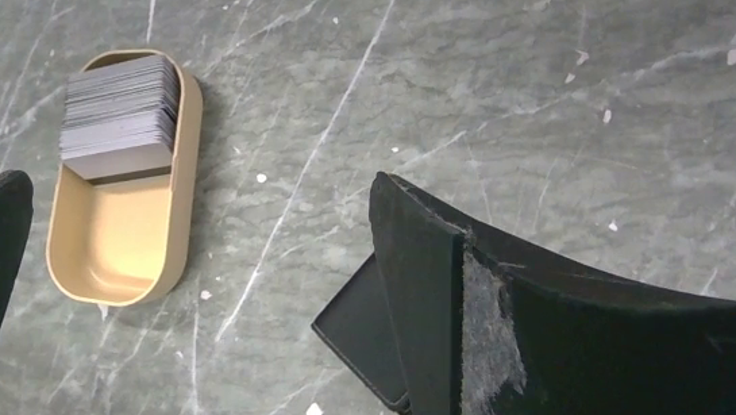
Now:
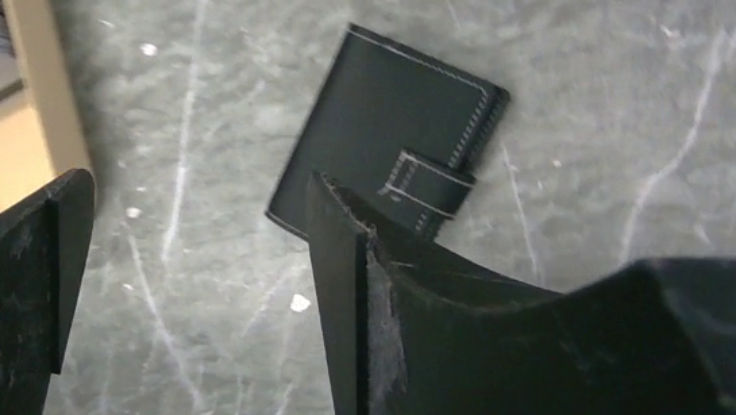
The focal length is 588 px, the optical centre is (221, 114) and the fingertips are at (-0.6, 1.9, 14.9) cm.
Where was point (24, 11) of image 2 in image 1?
[186, 123]
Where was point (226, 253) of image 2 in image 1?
[268, 350]
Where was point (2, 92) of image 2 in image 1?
[147, 172]
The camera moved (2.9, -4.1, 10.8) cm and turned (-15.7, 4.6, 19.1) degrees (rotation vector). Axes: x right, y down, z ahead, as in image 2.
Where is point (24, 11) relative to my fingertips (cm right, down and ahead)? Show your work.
Same point in image 1: (186, 123)
Lens distortion: small
Without the rotation = (186, 123) rotated by (15.7, -4.6, -19.1) degrees = (115, -19)
Disparity in x = 115 - 24 = 91 px
Pixels from centre = 115 - 221 = -106 px
Depth = (focal length * move right - pixels from centre * move ahead) / disparity = (588 * 2.9 - (-106) * 10.8) / 91 = (1705.2 - (-1144.8)) / 91 = 2850 / 91 = 31.3 cm
Right of the camera = (x - centre x) * depth / focal length = (24 - 221) * 31.3 / 588 = -10.5 cm
Down from the camera = (y - centre y) * depth / focal length = (11 - 114) * 31.3 / 588 = -5.5 cm
From the fingertips = (right, down, depth) - fingertips = (-10.5, -5.5, 31.3) - (-0.6, 1.9, 14.9) = (-9.9, -7.4, 16.4) cm
Would the fingertips close on that exact spot? no
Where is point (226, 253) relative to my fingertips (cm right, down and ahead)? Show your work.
Same point in image 1: (268, 350)
Lens distortion: small
Without the rotation = (268, 350) rotated by (15.7, -4.6, -19.1) degrees = (264, 161)
Disparity in y = 161 - 253 = -92 px
Pixels from centre = 161 - 114 = 47 px
Depth = (focal length * move down - pixels from centre * move ahead) / disparity = (588 * (-4.1) - 47 * 10.8) / (-92) = (-2410.8 - 507.6) / (-92) = -2918.4 / (-92) = 31.7 cm
Right of the camera = (x - centre x) * depth / focal length = (226 - 221) * 31.7 / 588 = 0.3 cm
Down from the camera = (y - centre y) * depth / focal length = (253 - 114) * 31.7 / 588 = 7.5 cm
From the fingertips = (right, down, depth) - fingertips = (0.3, 7.5, 31.7) - (-0.6, 1.9, 14.9) = (0.9, 5.6, 16.8) cm
Would the fingertips close on that exact spot? no
